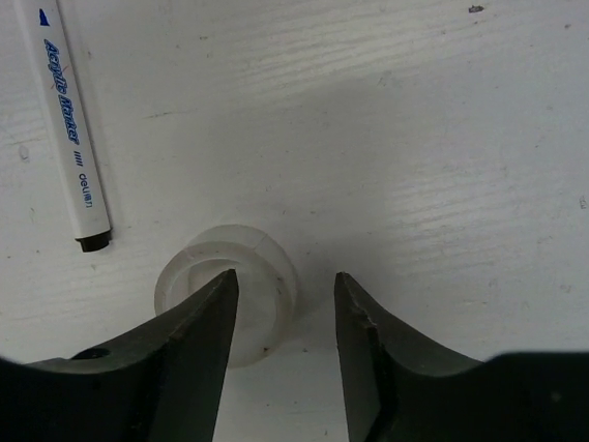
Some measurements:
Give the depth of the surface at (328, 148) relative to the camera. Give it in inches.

I'd estimate 5.5 inches.

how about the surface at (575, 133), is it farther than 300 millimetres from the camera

No.

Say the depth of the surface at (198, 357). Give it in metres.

0.091 metres from the camera.

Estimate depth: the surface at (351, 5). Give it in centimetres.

Its depth is about 12.8 centimetres.

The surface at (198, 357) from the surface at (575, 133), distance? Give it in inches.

Straight line: 5.3 inches.

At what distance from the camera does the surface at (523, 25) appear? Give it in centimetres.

12.4 centimetres.

